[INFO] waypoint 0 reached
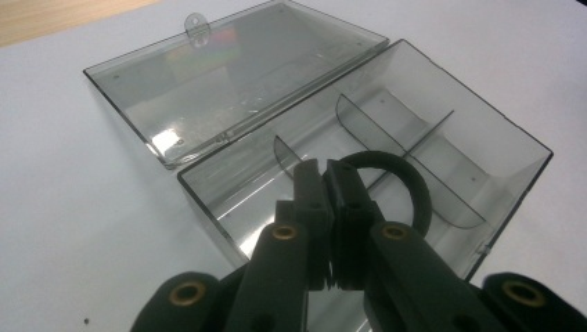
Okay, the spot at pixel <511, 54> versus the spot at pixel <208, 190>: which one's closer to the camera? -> The spot at pixel <208, 190>
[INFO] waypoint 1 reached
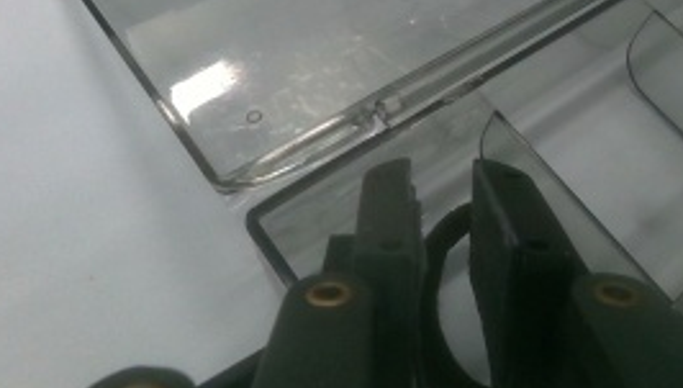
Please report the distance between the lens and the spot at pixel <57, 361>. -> 12.4 centimetres
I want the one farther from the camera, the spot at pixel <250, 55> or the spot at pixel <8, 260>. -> The spot at pixel <250, 55>
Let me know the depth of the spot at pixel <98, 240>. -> 13.5 centimetres
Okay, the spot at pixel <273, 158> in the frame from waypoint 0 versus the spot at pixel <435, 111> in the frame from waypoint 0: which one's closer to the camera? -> The spot at pixel <273, 158> in the frame from waypoint 0
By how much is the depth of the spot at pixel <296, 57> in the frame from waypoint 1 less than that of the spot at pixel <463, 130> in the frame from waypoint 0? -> 6.4 centimetres
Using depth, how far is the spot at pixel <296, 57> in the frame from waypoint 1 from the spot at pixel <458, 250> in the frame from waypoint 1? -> 6.9 centimetres
